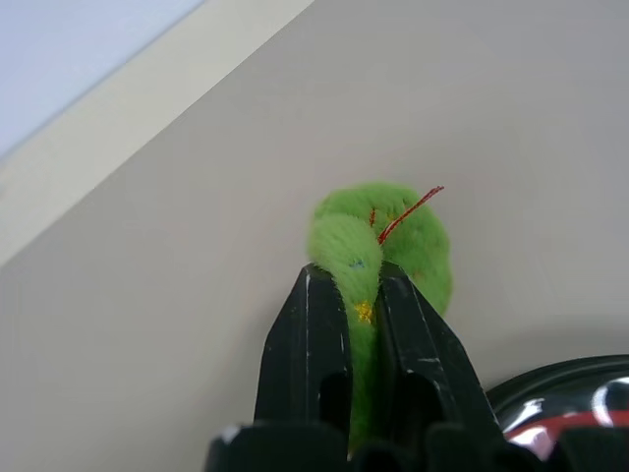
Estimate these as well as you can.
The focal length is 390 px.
From this vantage point, how far off is the spot at column 352, row 346?
=> approximately 7.4 centimeters
Range to the spot at column 572, row 365?
=> approximately 13.1 centimeters
Please report the distance between the lens and the small fuzzy green tassel @ column 393, row 242.
=> approximately 10.3 centimeters
How far is the spot at column 443, row 269 from me, looking through this camera?
=> approximately 10.8 centimeters
